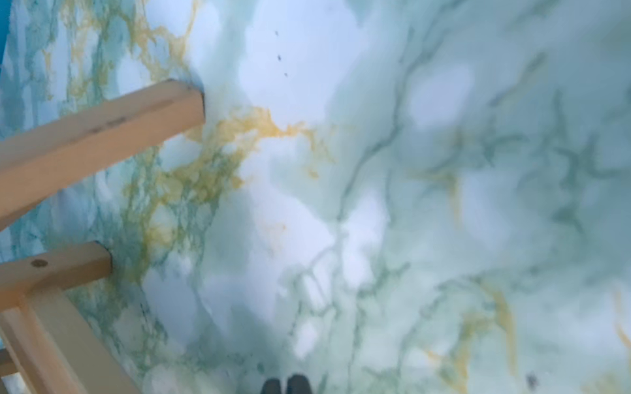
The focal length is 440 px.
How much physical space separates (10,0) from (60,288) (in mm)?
226

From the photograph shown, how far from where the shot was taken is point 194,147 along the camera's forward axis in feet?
0.566

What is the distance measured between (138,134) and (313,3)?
76 mm

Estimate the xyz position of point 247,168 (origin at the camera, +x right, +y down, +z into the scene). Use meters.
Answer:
(-0.025, -0.010, 0.156)

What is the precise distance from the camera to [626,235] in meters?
0.094

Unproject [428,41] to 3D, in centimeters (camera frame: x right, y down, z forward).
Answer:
(2.7, -3.6, 10.7)

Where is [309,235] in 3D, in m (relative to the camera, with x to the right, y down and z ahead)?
(-0.002, 0.011, 0.144)

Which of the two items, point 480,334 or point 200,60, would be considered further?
point 200,60

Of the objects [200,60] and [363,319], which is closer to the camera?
[363,319]

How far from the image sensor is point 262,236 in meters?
0.159

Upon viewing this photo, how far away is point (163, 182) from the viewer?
0.192 m

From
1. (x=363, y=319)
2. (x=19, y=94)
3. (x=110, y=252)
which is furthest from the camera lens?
(x=19, y=94)

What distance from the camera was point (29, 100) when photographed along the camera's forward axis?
27.7cm

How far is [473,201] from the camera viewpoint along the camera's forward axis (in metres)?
0.110

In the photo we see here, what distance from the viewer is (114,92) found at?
0.674 ft

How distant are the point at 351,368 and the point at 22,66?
0.282 m

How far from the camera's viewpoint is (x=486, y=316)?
4.54 inches

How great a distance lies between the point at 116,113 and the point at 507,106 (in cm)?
12.4

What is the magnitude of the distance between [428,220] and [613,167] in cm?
4.0

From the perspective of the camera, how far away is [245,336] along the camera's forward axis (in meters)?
0.176

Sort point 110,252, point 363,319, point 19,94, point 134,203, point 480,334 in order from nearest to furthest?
point 480,334
point 363,319
point 134,203
point 110,252
point 19,94

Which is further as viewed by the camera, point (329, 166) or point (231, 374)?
point (231, 374)

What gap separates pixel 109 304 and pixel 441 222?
0.689 ft
